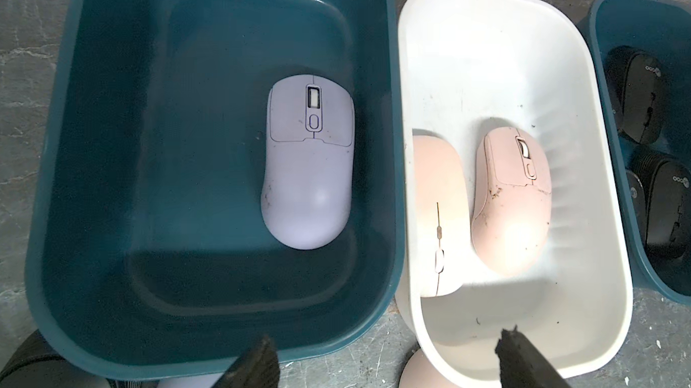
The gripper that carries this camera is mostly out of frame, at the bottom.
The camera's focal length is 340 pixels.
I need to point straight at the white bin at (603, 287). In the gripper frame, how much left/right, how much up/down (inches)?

Go 6.0 in right and 3.6 in down.

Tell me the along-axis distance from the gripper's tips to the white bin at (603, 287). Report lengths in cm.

Approx. 11.7 cm.

